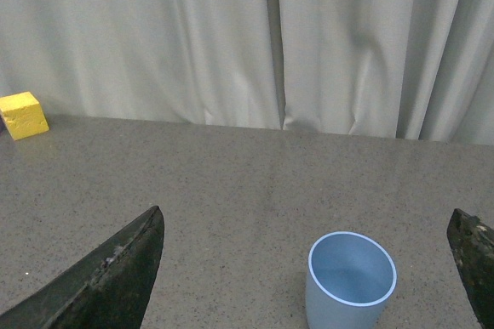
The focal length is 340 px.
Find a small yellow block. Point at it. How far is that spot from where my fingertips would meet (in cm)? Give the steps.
Where the fingertips would meet: pixel (302, 228), depth ≈ 10.2 cm
Small yellow block: pixel (22, 115), depth ≈ 61.0 cm
Forward = object depth - fingertip depth = 61.0 - 10.2 = 50.8 cm
Right of the fingertips ≈ -46.1 cm
Down from the fingertips ≈ -9.7 cm
Total distance = sqrt(forward^2 + right^2 + down^2) = sqrt(50.8^2 + (-46.1)^2 + (-9.7)^2) = 69.3 cm
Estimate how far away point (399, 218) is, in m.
0.508
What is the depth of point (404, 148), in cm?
68.5
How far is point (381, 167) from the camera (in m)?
0.623
